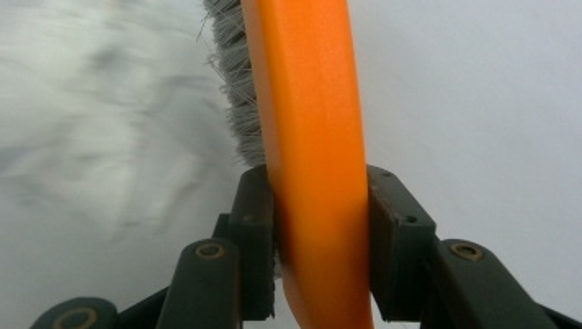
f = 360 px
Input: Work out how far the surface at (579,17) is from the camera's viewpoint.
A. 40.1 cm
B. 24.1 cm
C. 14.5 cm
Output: B
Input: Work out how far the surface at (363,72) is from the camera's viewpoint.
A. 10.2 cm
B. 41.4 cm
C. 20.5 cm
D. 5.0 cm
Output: C
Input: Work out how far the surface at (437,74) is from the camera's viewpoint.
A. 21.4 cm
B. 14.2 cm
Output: A
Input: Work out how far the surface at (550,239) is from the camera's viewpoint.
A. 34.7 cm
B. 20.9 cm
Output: B
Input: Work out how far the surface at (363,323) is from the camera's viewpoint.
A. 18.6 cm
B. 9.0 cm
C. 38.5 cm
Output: B
